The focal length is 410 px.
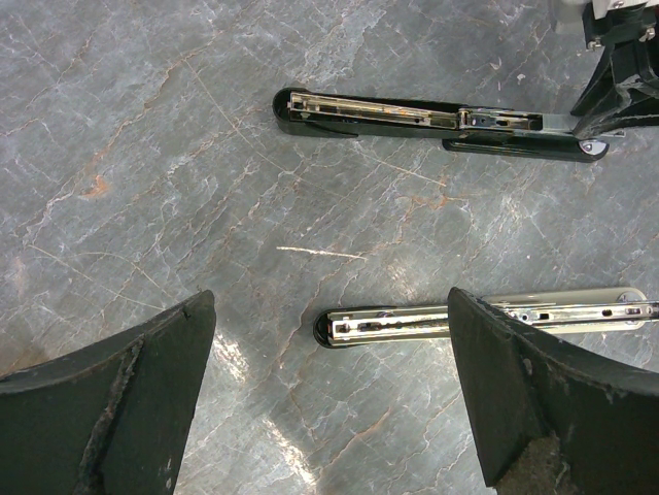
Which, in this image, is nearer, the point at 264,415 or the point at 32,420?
the point at 32,420

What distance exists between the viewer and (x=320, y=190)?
0.31 metres

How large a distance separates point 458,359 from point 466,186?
224 mm

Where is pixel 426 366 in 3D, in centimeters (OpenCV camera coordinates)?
(7.1, 9.2, 31.4)

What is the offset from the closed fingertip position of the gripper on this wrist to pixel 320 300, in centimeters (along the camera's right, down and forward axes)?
(-0.9, 2.0, 15.5)

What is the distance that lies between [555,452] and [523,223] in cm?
29.1

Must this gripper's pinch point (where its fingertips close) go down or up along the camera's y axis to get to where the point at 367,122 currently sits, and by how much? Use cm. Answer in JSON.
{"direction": "up", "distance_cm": 11.3}

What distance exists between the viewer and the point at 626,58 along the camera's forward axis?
202 mm

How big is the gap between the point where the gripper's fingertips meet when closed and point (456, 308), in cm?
4.5

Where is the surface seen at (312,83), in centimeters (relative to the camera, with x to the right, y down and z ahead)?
(-1.8, -13.0, 31.6)

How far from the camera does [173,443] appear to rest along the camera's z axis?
0.365 ft

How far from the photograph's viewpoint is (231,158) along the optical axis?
11.85 inches

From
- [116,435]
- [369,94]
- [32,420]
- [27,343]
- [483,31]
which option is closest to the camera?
[32,420]

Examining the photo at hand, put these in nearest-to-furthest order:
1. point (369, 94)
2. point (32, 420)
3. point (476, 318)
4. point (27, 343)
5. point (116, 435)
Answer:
point (32, 420)
point (116, 435)
point (476, 318)
point (27, 343)
point (369, 94)

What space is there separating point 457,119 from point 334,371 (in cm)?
21.3

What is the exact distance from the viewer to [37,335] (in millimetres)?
270

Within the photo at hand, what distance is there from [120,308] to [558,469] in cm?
28.0

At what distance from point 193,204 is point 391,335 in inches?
6.77

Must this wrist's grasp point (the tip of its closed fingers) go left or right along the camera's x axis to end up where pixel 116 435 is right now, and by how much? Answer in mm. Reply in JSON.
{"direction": "left", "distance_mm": 43}

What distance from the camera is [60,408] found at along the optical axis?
0.217 ft

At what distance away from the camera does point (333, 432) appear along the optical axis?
0.978 ft

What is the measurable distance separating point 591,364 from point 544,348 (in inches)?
0.45

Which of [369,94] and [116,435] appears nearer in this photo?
[116,435]

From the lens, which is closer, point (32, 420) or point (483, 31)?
point (32, 420)

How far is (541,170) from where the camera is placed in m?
0.34

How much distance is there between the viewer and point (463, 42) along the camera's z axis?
0.34 meters

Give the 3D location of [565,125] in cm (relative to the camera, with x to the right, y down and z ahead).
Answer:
(17.9, -9.6, 31.1)
